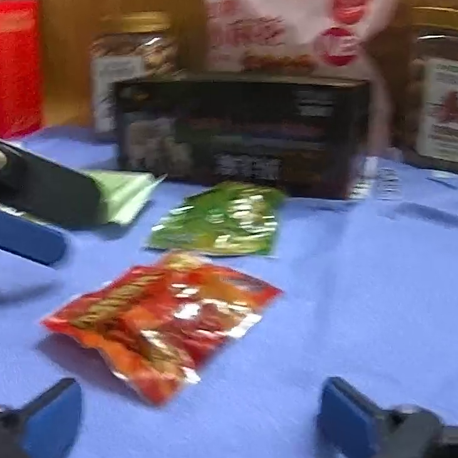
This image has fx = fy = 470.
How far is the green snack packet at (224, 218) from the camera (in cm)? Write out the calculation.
True size ≈ 7.2 cm
Endpoints: (167, 212), (279, 225)
Size in the image = √((279 - 167)² + (225 - 212)²) = 113 px
Depth = focal length × true size / size in the image = 470 × 7.2 / 113 = 29.9 cm
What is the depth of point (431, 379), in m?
0.16
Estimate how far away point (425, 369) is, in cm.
16.9
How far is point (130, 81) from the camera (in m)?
0.36
